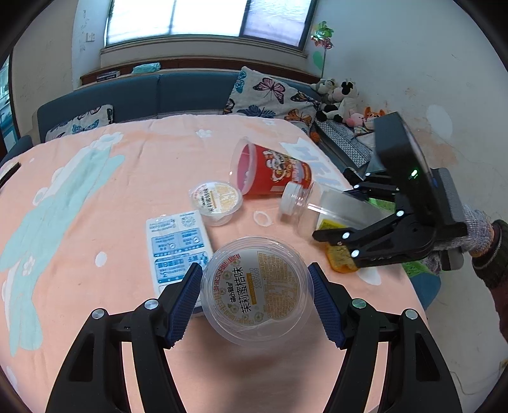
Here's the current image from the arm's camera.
Does the printed foil lid measure less than 0.03 meters from side to side? Return a boolean.
False

Which is nearer to the camera, would you say: the printed foil lid or the tipped red paper cup?
Pretty sure it's the printed foil lid.

Estimate the real-world distance between the printed foil lid at pixel x=257, y=287 and the tipped red paper cup at pixel x=270, y=173.
They're about 0.179 meters apart.

